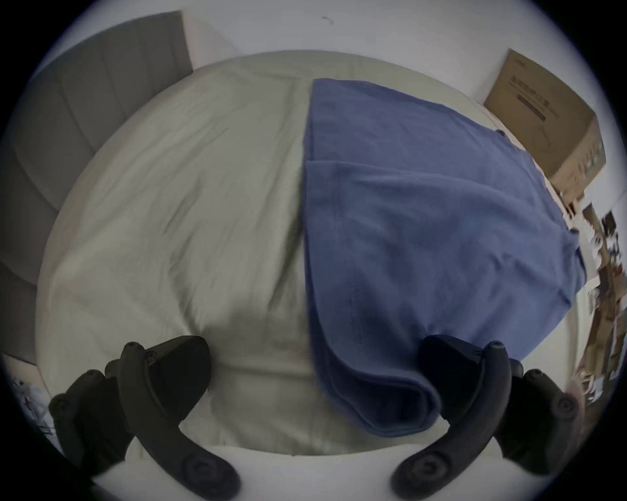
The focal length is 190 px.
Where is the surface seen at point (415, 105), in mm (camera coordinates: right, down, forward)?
(142, -204, 181)

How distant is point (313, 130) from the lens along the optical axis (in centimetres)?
13.8

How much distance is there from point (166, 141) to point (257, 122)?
4.26 inches

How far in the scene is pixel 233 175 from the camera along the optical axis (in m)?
0.12

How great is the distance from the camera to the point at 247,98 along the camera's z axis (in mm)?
167

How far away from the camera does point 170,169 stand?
0.12 m

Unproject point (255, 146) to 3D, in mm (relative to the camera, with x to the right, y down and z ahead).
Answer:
(-46, -83, 127)

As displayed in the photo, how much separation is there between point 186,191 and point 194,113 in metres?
0.15

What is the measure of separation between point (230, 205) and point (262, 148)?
55 mm

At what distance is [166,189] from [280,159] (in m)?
0.10

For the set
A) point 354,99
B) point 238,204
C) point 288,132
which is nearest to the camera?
point 238,204

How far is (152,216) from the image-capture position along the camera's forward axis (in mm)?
106

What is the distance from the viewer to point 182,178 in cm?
11.7

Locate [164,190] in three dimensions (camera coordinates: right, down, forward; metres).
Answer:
(-0.122, -0.050, 0.114)

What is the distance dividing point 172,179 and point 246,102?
0.421 ft

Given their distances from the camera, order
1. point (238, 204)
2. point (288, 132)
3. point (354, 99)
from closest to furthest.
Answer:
point (238, 204)
point (288, 132)
point (354, 99)

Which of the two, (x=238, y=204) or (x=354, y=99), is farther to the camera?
(x=354, y=99)

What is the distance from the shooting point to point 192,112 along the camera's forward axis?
163 mm

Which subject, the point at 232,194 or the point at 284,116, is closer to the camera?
the point at 232,194

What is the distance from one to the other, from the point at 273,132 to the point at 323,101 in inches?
3.31

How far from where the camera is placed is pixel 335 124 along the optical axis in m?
0.14

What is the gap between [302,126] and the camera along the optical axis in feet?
0.46

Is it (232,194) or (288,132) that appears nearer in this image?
(232,194)
